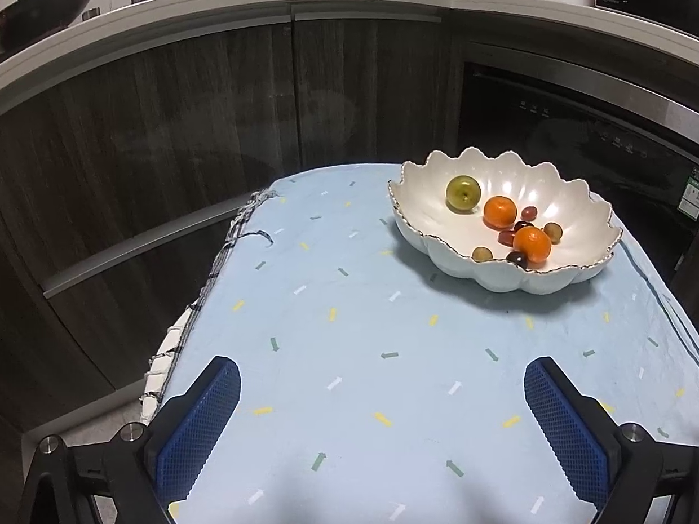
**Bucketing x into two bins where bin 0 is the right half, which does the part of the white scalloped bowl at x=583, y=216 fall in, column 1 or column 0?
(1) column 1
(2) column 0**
(2)

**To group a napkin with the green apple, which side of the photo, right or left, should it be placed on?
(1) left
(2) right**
(2)

